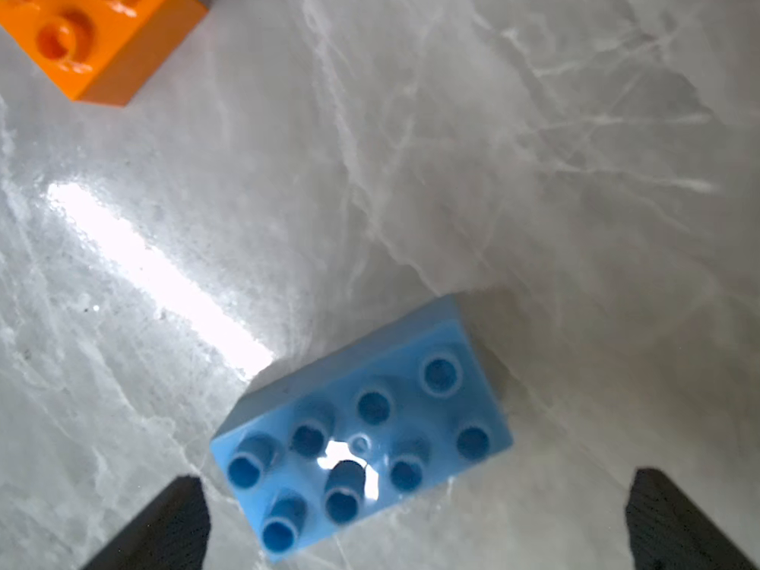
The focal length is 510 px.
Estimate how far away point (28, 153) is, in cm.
13.0
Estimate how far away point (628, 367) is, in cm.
13.3
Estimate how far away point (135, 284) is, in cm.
13.3
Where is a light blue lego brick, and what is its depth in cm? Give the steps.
Position in the image: (356, 432)
Endpoints: (234, 492), (482, 370)
Apparent size = sqrt((482 - 234)^2 + (492 - 370)^2) = 276 px
Actual size: about 6.1 cm
Distance = focal length * actual size / apparent size = 510 * 6.1 / 276 = 11.3 cm
